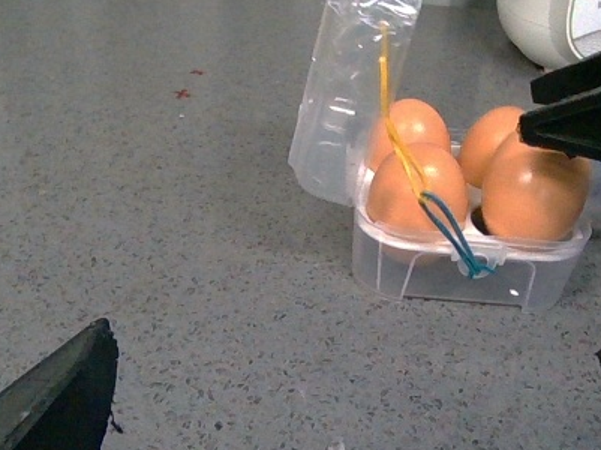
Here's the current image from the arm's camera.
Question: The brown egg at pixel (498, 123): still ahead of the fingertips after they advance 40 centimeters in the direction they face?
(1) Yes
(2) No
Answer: 2

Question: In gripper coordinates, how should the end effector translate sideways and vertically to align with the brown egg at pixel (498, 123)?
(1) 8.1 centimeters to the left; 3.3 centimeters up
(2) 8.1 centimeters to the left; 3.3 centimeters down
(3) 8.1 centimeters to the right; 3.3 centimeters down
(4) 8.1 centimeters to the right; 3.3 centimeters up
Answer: 3

